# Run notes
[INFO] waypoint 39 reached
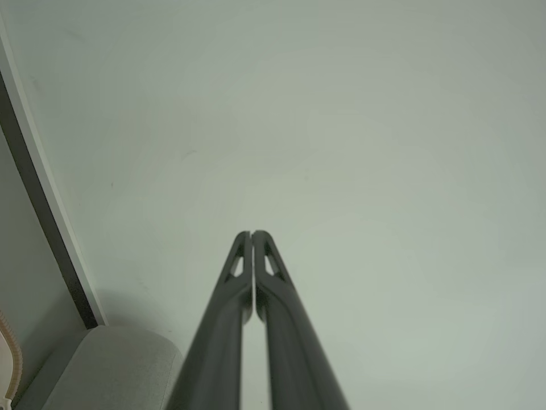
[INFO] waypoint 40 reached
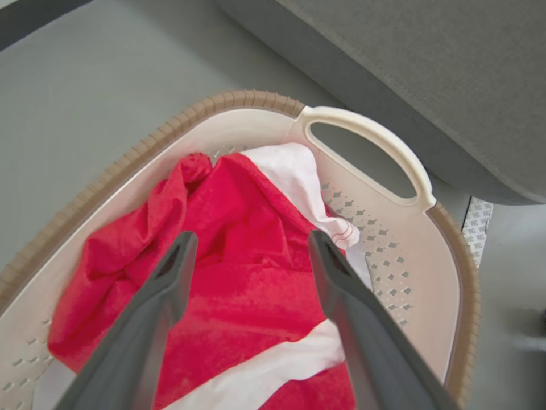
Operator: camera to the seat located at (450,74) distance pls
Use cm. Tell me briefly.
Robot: Around 27 cm.
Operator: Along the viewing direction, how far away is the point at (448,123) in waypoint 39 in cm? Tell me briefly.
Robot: 56 cm.
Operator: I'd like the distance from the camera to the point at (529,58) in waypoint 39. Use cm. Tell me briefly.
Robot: 51 cm or so.
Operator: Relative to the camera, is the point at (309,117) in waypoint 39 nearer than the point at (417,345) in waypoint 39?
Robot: yes
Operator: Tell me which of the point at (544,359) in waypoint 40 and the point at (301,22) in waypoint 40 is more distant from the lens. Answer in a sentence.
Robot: That's the point at (544,359) in waypoint 40.
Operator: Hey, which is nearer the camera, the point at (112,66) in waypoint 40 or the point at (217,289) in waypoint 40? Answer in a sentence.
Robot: The point at (217,289) in waypoint 40 is closer to the camera.
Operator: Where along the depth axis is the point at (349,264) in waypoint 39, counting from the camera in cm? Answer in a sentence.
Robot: The point at (349,264) in waypoint 39 sits about 71 cm away.
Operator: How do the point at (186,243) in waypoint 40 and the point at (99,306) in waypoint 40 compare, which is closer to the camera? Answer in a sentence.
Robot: Pretty sure it's the point at (186,243) in waypoint 40.
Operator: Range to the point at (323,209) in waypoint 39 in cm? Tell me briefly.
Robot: 64 cm from the camera.
